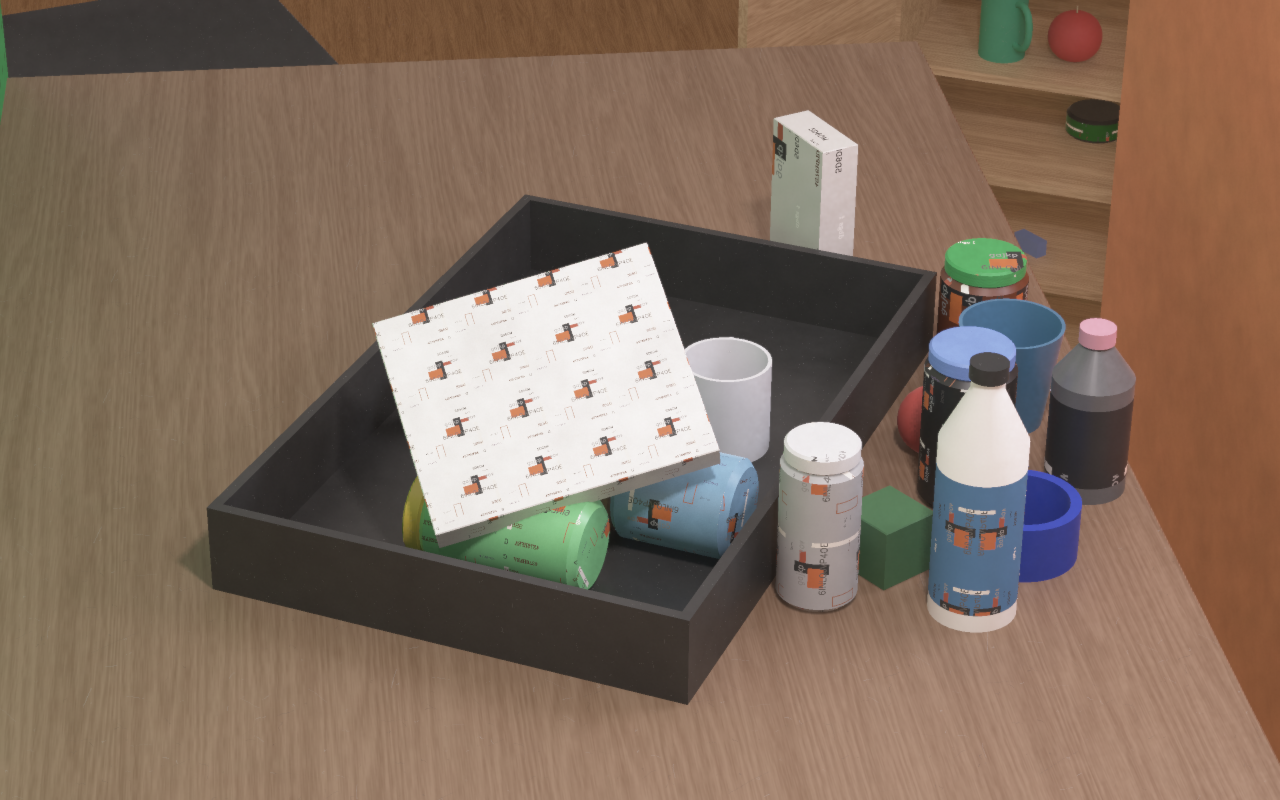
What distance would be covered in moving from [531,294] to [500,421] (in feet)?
0.37

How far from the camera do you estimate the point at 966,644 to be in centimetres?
233.3

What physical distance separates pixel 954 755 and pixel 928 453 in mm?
345

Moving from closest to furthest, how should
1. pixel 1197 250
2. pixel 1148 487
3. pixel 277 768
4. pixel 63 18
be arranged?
pixel 277 768, pixel 1197 250, pixel 1148 487, pixel 63 18

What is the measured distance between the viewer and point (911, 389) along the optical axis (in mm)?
2676

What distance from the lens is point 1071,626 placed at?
2356mm

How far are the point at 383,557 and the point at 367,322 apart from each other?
0.51 metres

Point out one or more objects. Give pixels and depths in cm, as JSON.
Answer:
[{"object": "bottle", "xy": [979, 504], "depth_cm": 229.0}]

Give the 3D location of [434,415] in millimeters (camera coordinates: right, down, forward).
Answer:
(-160, 12, 2372)

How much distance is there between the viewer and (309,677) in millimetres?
2288

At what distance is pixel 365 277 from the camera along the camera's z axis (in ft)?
9.36

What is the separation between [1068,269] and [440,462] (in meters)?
2.18

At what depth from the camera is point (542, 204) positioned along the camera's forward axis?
2824mm

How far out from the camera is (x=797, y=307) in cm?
276.9

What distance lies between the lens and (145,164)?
3060 millimetres

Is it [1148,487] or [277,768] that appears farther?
[1148,487]

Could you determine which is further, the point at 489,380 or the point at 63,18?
the point at 63,18

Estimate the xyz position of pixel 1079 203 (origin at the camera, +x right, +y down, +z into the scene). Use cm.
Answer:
(65.4, -29.2, 454.1)
